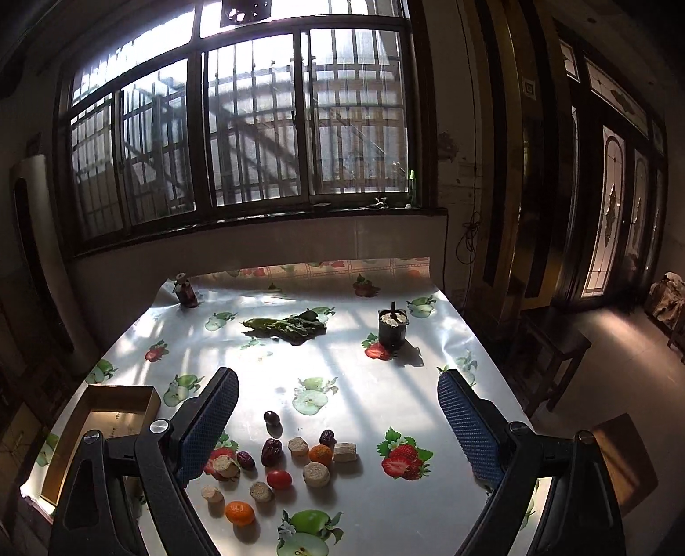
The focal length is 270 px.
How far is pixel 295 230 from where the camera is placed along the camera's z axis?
54.92 inches

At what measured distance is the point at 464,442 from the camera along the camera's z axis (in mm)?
79

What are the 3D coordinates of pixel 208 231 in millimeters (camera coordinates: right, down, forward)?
(-739, -269, 1351)

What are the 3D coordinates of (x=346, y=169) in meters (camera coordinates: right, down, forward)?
(0.026, -0.602, 1.414)

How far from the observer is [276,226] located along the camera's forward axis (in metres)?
1.38

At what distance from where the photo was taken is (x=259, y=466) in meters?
0.30

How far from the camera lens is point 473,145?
4.129 ft

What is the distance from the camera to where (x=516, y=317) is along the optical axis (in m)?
1.32

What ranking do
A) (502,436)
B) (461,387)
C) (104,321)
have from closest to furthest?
1. (502,436)
2. (461,387)
3. (104,321)

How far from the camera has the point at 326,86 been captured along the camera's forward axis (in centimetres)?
120.8

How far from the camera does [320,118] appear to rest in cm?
128.4

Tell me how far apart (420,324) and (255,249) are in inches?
42.21

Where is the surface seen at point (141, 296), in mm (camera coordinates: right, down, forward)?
(-1358, 103, 1455)

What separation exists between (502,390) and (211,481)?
468 millimetres

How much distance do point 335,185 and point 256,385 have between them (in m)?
1.23

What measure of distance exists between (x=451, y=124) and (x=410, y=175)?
397 millimetres

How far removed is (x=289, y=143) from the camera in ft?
4.44

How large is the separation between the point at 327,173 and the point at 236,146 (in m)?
0.56

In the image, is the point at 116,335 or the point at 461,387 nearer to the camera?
the point at 461,387

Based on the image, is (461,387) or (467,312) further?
(467,312)

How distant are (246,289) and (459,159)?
1283 millimetres

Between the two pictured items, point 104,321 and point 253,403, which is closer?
point 253,403

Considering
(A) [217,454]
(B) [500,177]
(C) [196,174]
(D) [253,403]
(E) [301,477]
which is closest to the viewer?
(E) [301,477]
